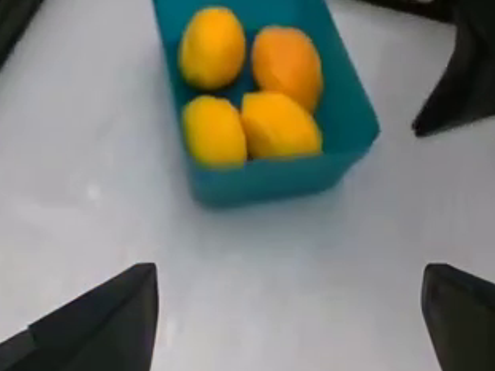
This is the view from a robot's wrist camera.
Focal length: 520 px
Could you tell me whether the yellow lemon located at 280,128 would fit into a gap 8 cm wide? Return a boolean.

True

